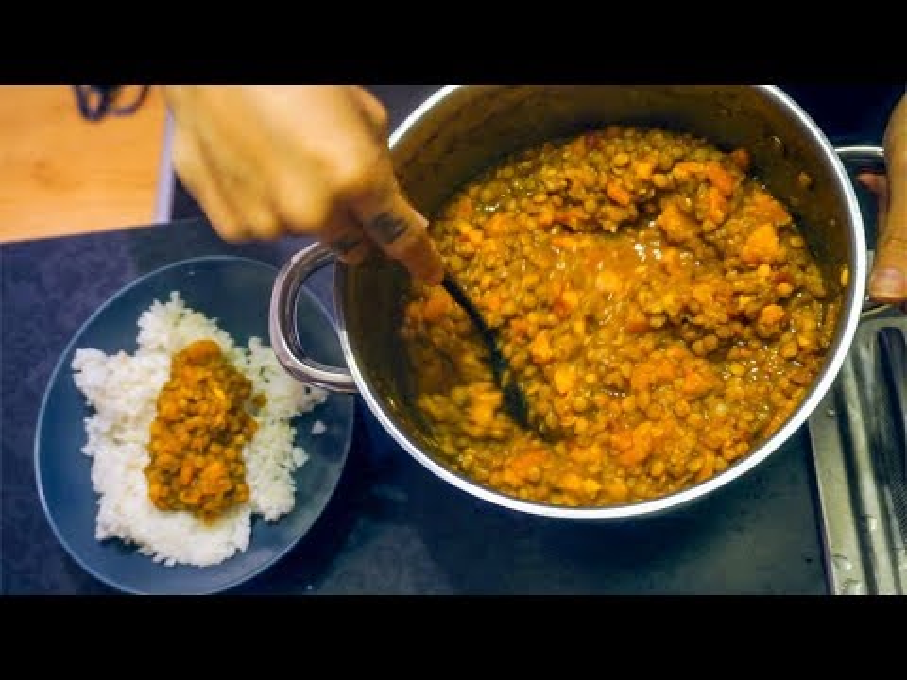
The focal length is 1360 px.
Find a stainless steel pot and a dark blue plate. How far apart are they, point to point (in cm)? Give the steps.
Stainless steel pot: pixel (537, 119), depth ~ 72.5 cm
Dark blue plate: pixel (114, 333), depth ~ 78.9 cm
Gap across the image ~ 26.7 cm
Depth gap = 78.9 - 72.5 = 6.4 cm
Total distance = sqrt(gap across the image**2 + depth gap**2) = sqrt(26.7**2 + 6.4**2) = 27.5 cm
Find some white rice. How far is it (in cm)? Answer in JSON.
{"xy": [131, 439], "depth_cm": 76.7}
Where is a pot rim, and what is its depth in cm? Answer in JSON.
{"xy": [732, 471], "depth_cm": 59.4}
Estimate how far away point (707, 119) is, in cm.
70.6
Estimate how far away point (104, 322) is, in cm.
78.7
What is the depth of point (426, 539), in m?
0.74
